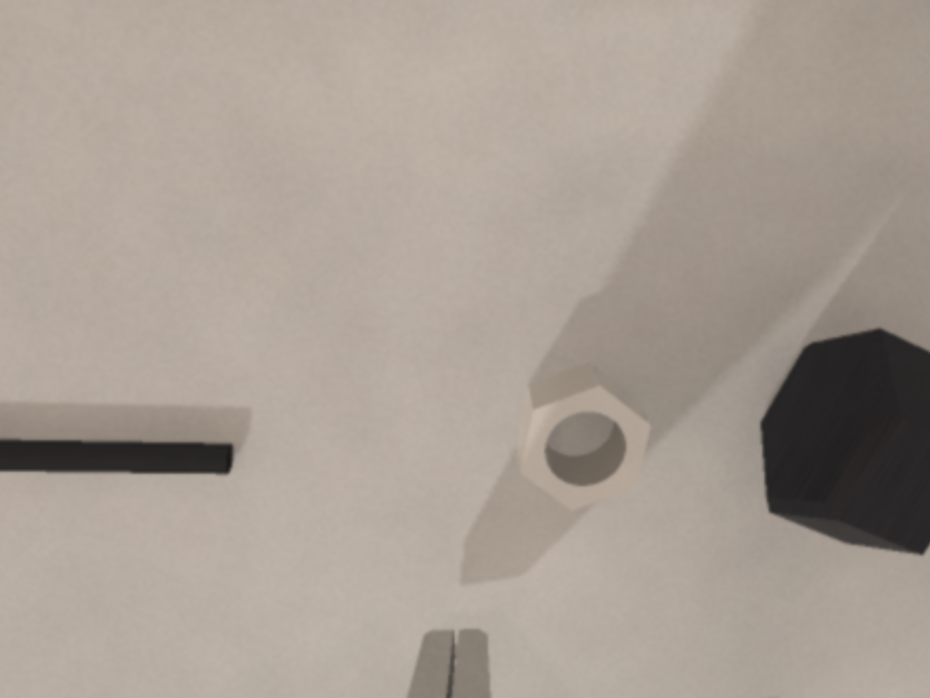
Operator: Find how much the bolt is above or below the end effector axis, per the wrist camera. Report lengths in centimeters. A rough figure will do. Leave out the unit. Positive means down.
Robot: -4
Operator: Work out how far the bolt is from the camera's viewpoint. Report lengths in centimeters. A rough figure will do. Leave out the unit.
Robot: 9
Operator: What's the remaining forward stroke to pixel (468, 290) (centimeters)? A rough figure will do. Leave out the unit.
Robot: 2
Operator: Check whether the bolt lies right of the TCP. True or false?
Robot: True
Operator: How much should the hand move in the plane perpendicular to the gripper's axis to point right at pixel (468, 290) (centimeters)? A rough figure will do. Leave out the unit. Use signs: + is right and down.
Robot: +0, -5
